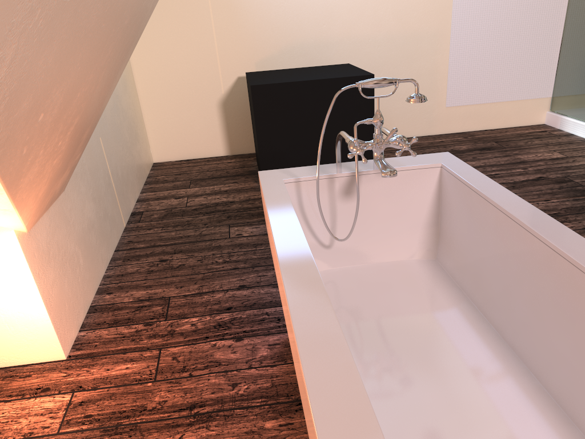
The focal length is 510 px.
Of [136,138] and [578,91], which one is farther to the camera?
[578,91]

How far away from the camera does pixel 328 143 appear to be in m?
3.75

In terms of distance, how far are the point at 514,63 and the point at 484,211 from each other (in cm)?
377

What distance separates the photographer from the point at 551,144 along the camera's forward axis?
173 inches

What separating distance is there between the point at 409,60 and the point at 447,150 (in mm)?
928

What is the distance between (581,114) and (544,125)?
48cm

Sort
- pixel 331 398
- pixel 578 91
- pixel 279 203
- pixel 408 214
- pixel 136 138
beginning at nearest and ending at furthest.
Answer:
pixel 331 398 < pixel 279 203 < pixel 408 214 < pixel 136 138 < pixel 578 91

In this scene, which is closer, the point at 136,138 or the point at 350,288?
the point at 350,288

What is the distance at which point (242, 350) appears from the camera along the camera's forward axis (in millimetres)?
2082

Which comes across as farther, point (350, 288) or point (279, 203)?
point (350, 288)

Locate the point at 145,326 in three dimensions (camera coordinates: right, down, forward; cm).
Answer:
(-66, 39, 229)

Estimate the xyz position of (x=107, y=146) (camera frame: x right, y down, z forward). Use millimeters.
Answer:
(-1175, -592, 3218)

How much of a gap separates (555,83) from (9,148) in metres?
5.13

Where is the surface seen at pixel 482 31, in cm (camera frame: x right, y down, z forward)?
(173, -190, 460)

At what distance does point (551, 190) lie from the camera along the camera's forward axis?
3431mm

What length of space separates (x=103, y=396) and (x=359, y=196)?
3.94 feet

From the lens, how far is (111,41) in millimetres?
1481

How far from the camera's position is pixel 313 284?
120 centimetres

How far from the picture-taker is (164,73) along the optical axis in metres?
4.43

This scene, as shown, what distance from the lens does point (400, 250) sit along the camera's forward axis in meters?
2.05

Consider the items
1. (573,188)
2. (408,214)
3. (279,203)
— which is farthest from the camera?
(573,188)

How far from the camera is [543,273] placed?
4.45 feet

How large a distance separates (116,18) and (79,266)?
1369 mm
